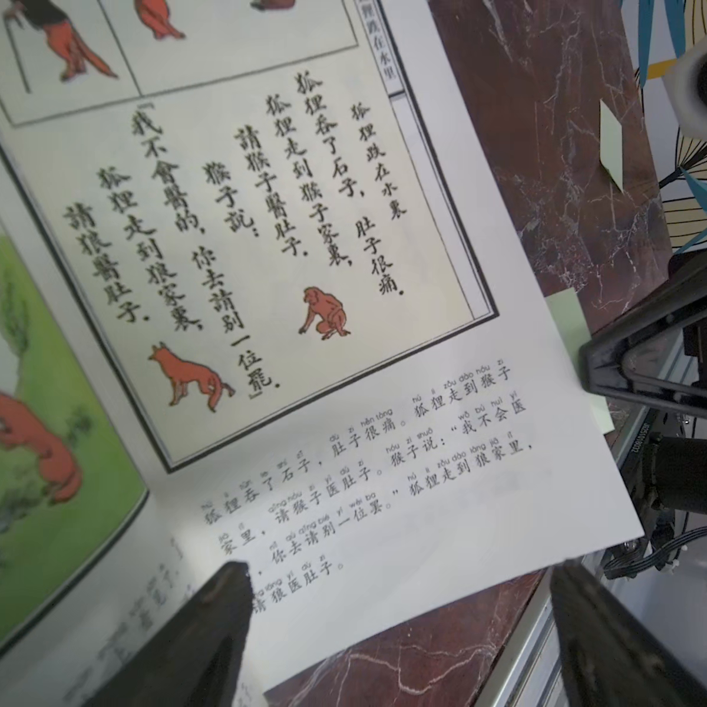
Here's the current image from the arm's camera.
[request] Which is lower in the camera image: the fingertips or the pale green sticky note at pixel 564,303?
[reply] the fingertips
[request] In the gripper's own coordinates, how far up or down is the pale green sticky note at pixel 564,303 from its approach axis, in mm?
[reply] 36 mm up
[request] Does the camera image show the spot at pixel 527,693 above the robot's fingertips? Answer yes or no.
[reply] no
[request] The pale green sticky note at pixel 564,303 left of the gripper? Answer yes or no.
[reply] no
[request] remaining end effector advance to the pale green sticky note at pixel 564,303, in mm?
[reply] 80 mm
